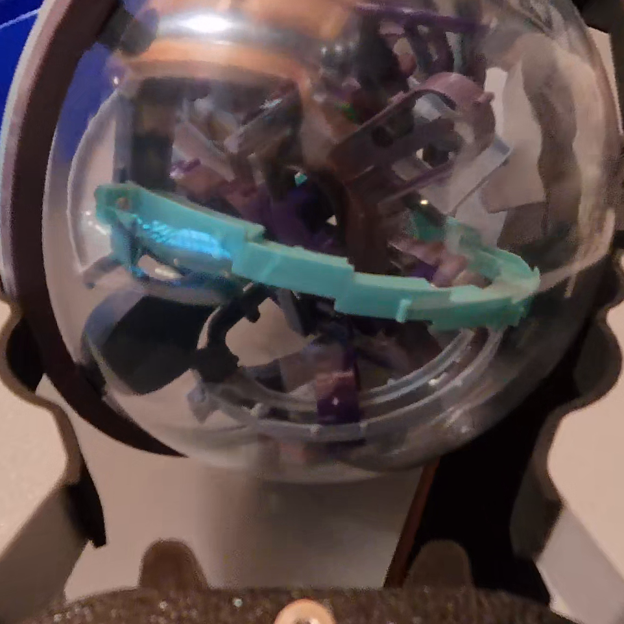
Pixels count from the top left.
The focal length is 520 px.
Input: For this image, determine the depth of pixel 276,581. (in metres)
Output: ~0.167 metres
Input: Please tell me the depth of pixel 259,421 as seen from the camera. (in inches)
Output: ~4.4 inches
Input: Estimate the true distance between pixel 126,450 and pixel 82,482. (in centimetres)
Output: ~14.2 centimetres
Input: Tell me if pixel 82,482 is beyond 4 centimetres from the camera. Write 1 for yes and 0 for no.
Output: 1
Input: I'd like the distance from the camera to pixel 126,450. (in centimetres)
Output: ~20.6 centimetres
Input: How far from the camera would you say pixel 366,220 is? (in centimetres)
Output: ~10.0 centimetres
